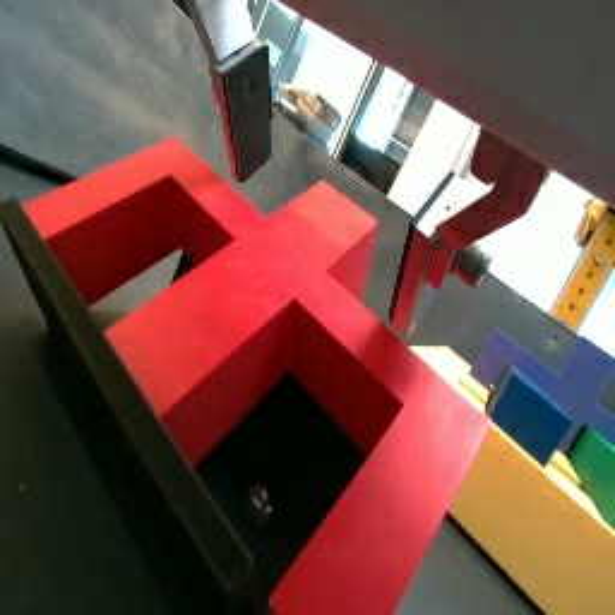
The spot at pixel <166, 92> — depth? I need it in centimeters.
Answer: 38.3 cm
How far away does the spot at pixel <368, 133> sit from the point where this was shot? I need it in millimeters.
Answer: 2451 mm
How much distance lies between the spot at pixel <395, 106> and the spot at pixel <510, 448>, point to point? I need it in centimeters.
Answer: 242.0 cm
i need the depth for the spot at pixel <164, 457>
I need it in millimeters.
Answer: 79 mm
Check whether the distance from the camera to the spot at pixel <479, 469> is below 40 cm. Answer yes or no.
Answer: Yes
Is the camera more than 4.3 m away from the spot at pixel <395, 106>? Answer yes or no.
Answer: No
